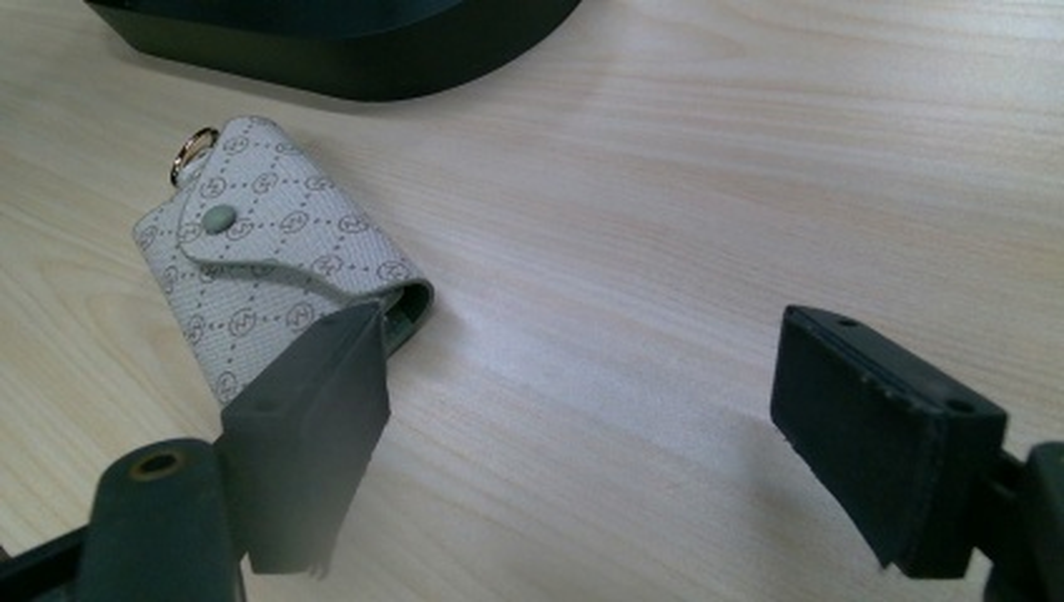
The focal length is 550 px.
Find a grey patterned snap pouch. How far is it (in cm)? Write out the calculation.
Pixel: (264, 247)
Opposite edges: (171, 305), (359, 209)
Size in the image = sqrt((359 - 171)**2 + (305 - 209)**2) = 211 px
Physical size ~ 6.4 cm
Depth = focal length * physical size / size in the image = 550 * 6.4 / 211 = 16.7 cm
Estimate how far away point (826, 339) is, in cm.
8.2
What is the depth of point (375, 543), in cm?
13.4
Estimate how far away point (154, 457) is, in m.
0.062
